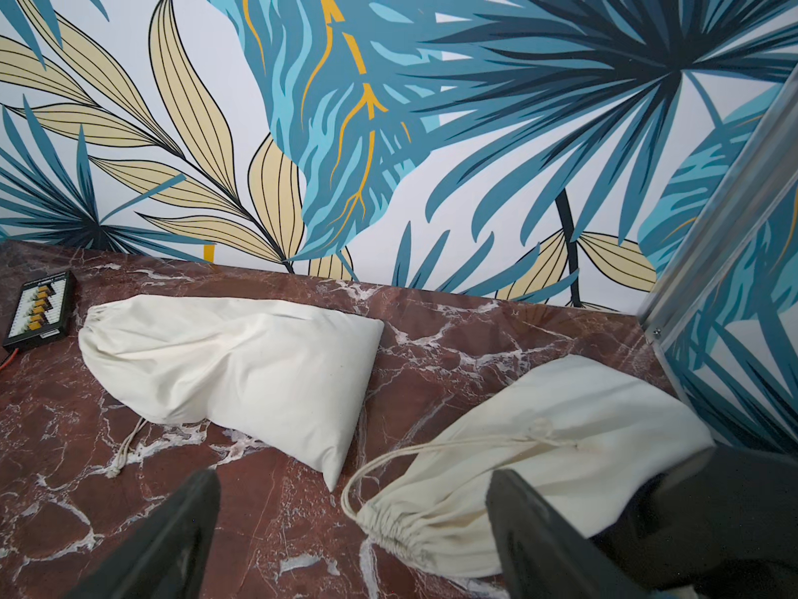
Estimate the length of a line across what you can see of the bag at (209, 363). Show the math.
Actual size ≈ 26.8 cm
Opposite edges: (83, 327), (360, 407)
Apparent size = √((360 - 83)² + (407 - 327)²) = 288 px
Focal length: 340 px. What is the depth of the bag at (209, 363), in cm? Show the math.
Distance = focal length × actual size / apparent size = 340 × 26.8 / 288 = 31.6 cm
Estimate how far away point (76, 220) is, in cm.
60.0
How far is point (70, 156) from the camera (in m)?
0.520
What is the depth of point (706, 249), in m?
0.392
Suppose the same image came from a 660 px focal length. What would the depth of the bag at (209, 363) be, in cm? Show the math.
Distance = focal length × actual size / apparent size = 660 × 26.8 / 288 = 61.4 cm
